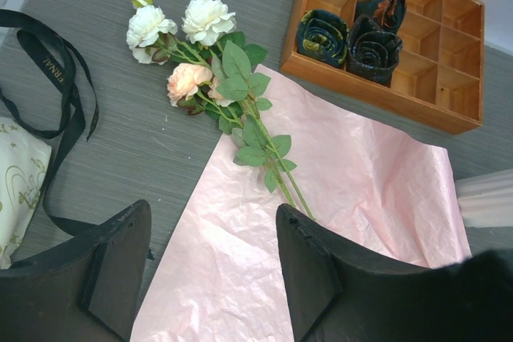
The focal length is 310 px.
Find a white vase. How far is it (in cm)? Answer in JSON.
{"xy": [489, 192], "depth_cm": 44.7}
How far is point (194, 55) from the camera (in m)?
0.424
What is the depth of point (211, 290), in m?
0.398
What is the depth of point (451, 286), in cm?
4.2
